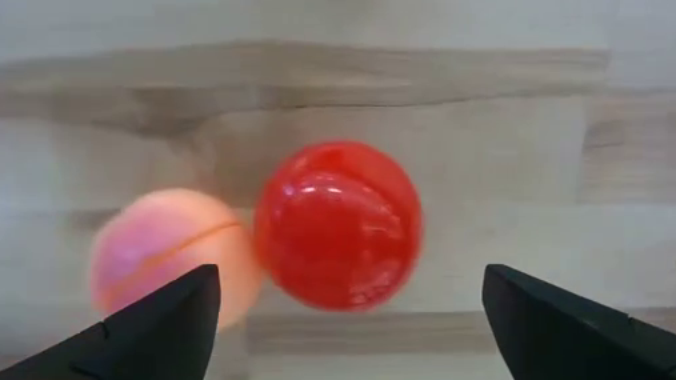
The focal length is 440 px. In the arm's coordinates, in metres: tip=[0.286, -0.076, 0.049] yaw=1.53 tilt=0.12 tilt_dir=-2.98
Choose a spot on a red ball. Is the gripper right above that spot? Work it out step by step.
Red ball: at (336, 224)
Spot straight below the gripper: (361, 259)
Offset right in the picture ≈ -0.007 m
Offset up in the picture ≈ 0.010 m
Picture right, in the arm's axes = (cos(yaw), sin(yaw)) = (cos(1.53), sin(1.53)) = (0.041, 0.999)
Picture up, in the arm's axes = (-sin(yaw), cos(yaw)) = (-0.999, 0.041)
Move = offset right × picture right + offset up × picture up = -0.007 × (0.041, 0.999) + 0.010 × (-0.999, 0.041) = (-0.010, -0.007) m
Target = tip + move = (0.286, -0.076) + (-0.010, -0.007) = (0.276, -0.083) m
Distance to move = √((-0.010)² + (-0.007)²) = 0.012 m
Lined up (within 0.02 m)? 0.012 < 0.02, so yes
